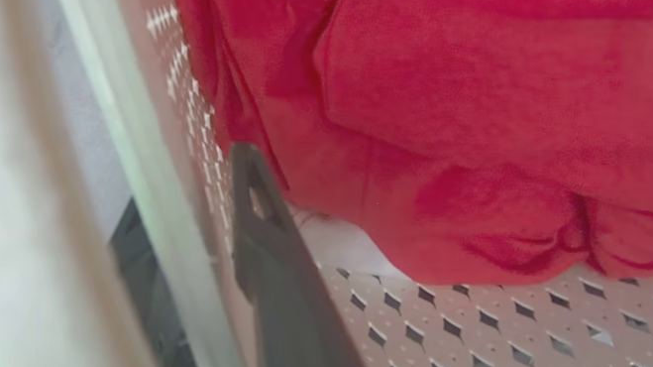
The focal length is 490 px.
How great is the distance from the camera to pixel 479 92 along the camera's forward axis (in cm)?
15.7

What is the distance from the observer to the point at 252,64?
168 millimetres

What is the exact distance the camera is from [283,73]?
169 millimetres

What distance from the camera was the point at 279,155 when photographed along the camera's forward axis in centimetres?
17.5

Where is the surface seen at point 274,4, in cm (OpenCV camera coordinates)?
(-1.8, -6.3, 16.6)

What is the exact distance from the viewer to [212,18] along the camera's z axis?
168 millimetres

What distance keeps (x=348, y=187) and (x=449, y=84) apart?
0.166 ft

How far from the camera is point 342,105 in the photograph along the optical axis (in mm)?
164

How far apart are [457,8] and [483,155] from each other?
0.157ft

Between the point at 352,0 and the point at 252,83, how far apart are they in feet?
0.14

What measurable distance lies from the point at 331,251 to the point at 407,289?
0.102ft

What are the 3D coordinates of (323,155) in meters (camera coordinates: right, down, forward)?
(-0.002, -0.010, 0.178)

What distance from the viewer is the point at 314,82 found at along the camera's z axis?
0.17m

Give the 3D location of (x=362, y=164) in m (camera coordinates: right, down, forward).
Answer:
(0.012, -0.007, 0.181)

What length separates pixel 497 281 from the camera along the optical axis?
198mm

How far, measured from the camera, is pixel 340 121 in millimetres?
168
